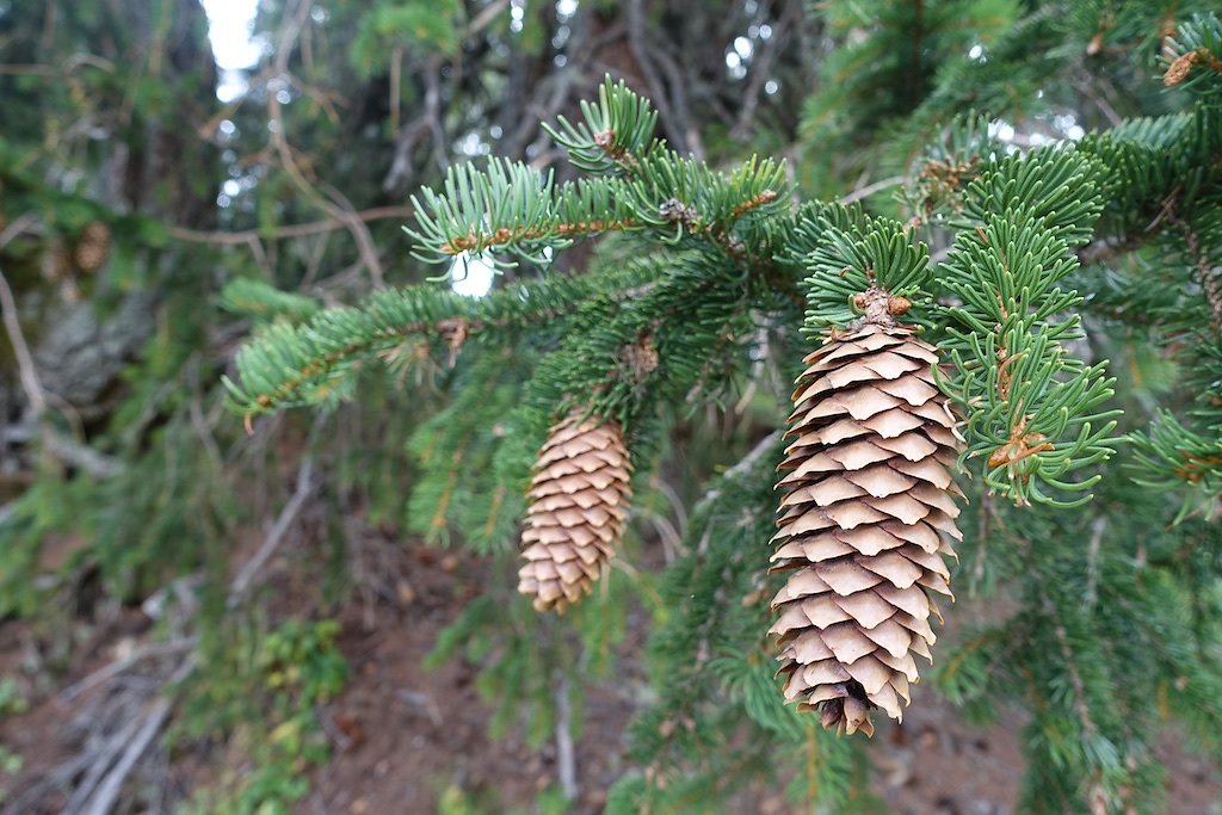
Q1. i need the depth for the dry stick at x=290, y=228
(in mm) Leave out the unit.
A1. 695

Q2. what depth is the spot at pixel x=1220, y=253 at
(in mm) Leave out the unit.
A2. 264

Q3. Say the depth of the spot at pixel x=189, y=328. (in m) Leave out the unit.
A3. 0.695

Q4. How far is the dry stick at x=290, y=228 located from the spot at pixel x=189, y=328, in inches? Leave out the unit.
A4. 5.4

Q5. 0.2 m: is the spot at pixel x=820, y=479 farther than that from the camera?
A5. Yep

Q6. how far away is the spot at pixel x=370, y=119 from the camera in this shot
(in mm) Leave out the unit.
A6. 898

